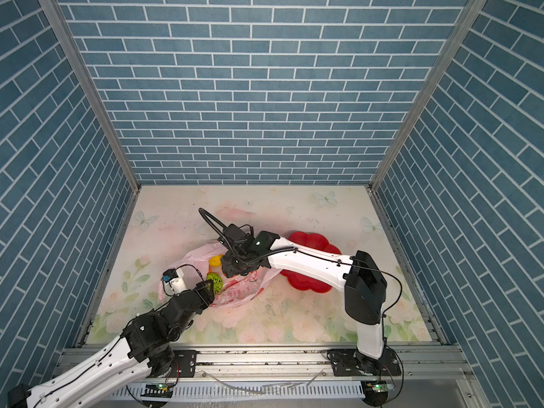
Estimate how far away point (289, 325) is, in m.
0.827
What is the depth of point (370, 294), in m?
0.486
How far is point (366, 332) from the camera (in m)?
0.575
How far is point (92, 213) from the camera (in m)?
0.918
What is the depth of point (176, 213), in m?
1.126
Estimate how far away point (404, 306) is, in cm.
87.4
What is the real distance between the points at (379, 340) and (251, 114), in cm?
83.7
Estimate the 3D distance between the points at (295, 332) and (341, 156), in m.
0.769
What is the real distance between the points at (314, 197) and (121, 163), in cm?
90.9
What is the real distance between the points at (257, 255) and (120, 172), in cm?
85.8
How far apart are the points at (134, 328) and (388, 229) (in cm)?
107.4
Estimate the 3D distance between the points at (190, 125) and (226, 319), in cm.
75.1
